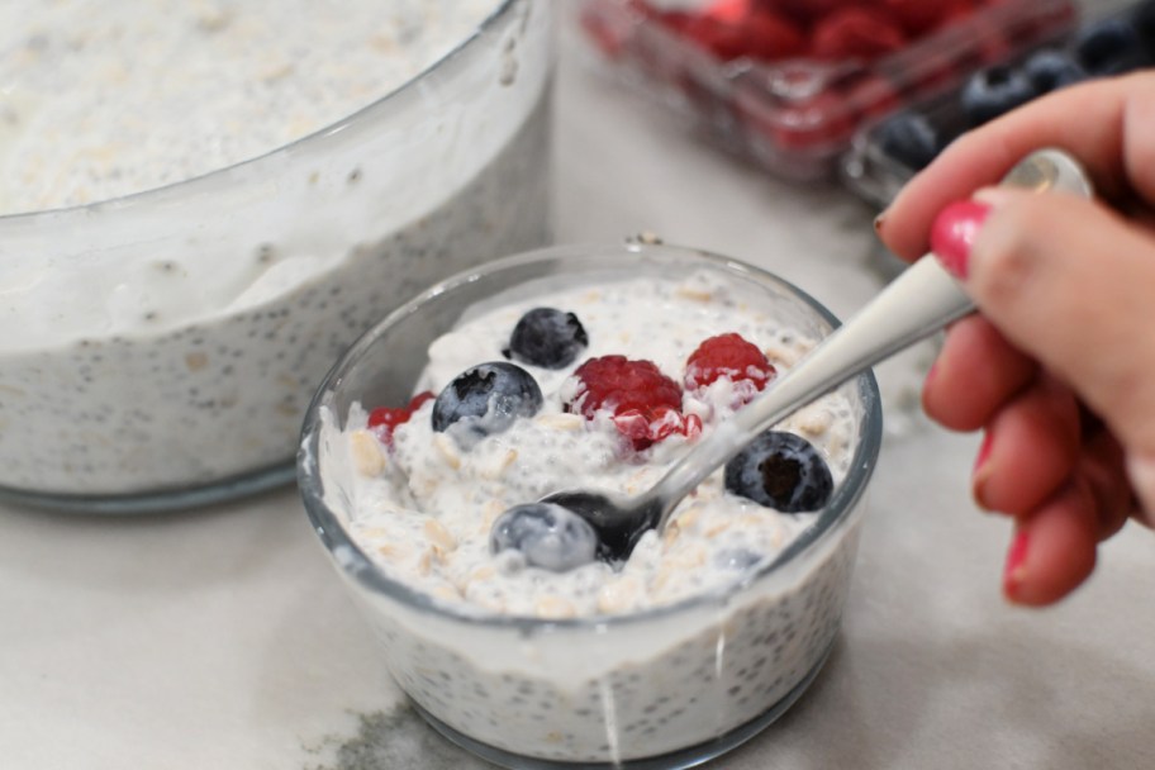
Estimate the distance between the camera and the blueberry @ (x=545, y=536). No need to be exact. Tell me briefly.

The blueberry @ (x=545, y=536) lies at roughly 30 cm from the camera.

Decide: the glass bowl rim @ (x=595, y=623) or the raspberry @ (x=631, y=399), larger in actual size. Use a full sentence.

Between the glass bowl rim @ (x=595, y=623) and the raspberry @ (x=631, y=399), the one that would be longer end to end is the glass bowl rim.

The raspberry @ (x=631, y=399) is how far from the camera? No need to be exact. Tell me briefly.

From the lens, the raspberry @ (x=631, y=399) is about 32 cm away.

